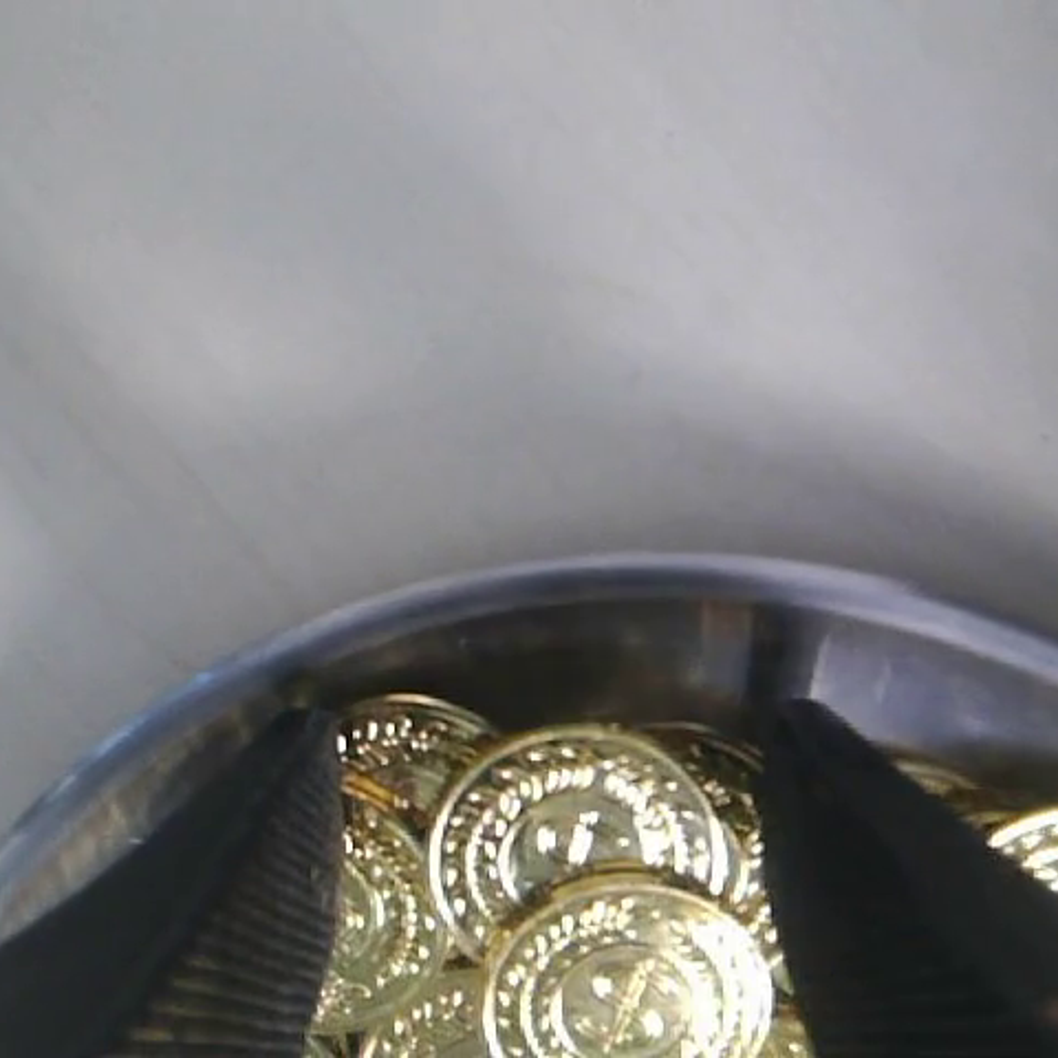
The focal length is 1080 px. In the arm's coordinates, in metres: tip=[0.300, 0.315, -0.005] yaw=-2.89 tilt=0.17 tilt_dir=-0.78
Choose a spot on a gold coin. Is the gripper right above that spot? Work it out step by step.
Gold coin: pixel (567, 823)
Going straight down, the gripper lands at: (555, 790)
Gap right in the picture ≈ 0.001 m
Gap up in the picture ≈ -0.004 m
Picture right, in the arm's axes = (cos(yaw), sin(yaw)) = (cos(-2.89), sin(-2.89)) = (-0.969, -0.249)
Picture up, in the arm's axes = (-sin(yaw), cos(yaw)) = (0.249, -0.969)
Move = gap right × picture right + gap up × picture up = 0.001 × (-0.969, -0.249) + (-0.004) × (0.249, -0.969) = (-0.002, 0.004) m
Target = tip + move = (0.300, 0.315) + (-0.002, 0.004) = (0.298, 0.319) m
Length of the move = √((-0.002)² + 0.004²) = 0.004 m
Lined up (within 0.02 m)? 0.004 < 0.02, so yes
